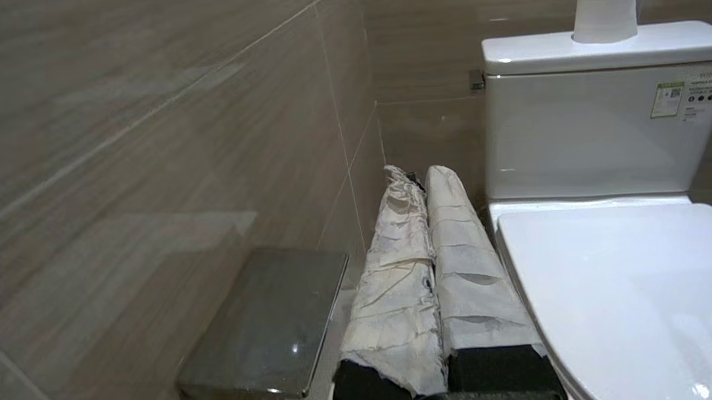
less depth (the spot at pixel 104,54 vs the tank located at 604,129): spot at pixel 104,54
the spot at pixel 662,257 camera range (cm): 68.1
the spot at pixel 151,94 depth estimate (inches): 12.6
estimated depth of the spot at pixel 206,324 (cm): 37.6
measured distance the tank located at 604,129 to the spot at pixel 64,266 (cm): 85.8
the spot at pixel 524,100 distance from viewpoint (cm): 79.0
